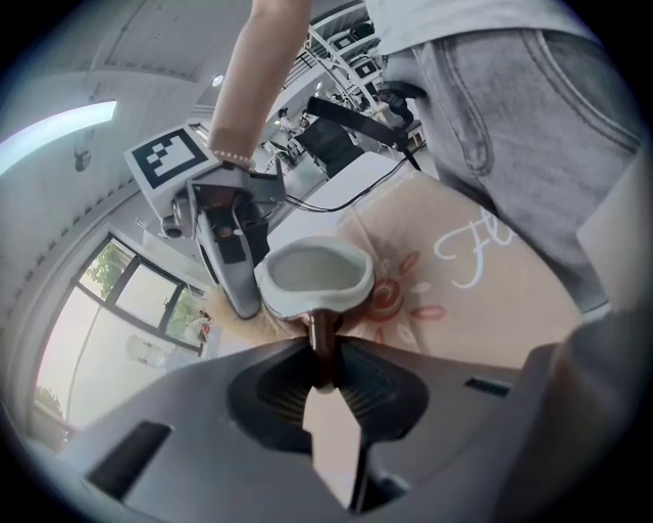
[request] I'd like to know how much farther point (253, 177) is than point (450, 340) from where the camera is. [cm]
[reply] approximately 5.9 centimetres
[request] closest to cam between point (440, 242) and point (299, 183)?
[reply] point (440, 242)
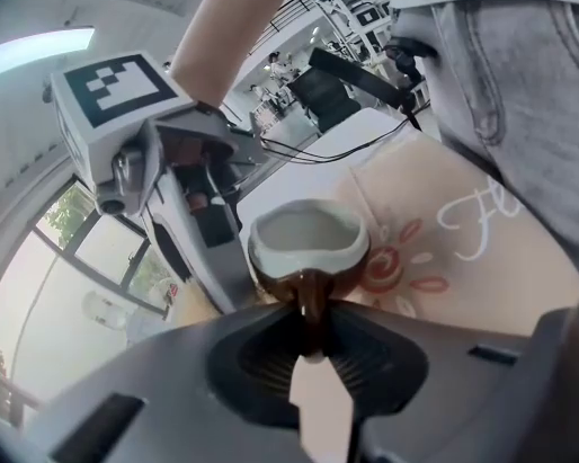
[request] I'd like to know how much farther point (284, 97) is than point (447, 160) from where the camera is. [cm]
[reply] approximately 295.3 centimetres
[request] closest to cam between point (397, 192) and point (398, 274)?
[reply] point (398, 274)
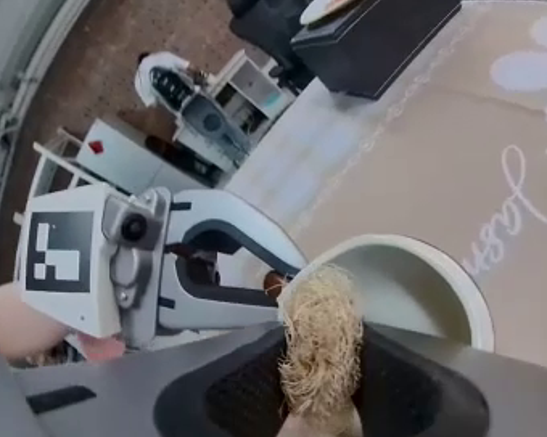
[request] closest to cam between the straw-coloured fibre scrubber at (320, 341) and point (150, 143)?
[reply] the straw-coloured fibre scrubber at (320, 341)
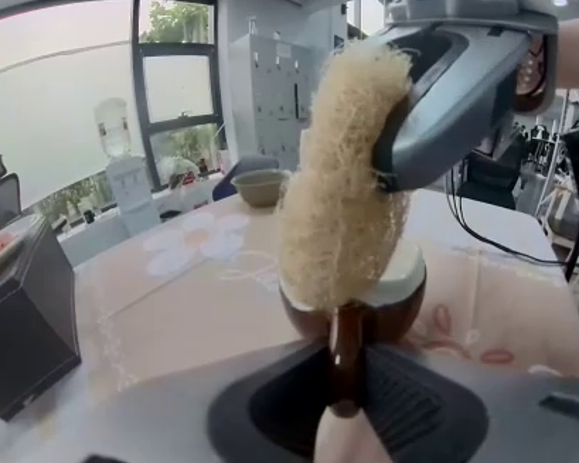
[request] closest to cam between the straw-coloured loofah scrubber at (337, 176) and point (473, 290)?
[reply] the straw-coloured loofah scrubber at (337, 176)
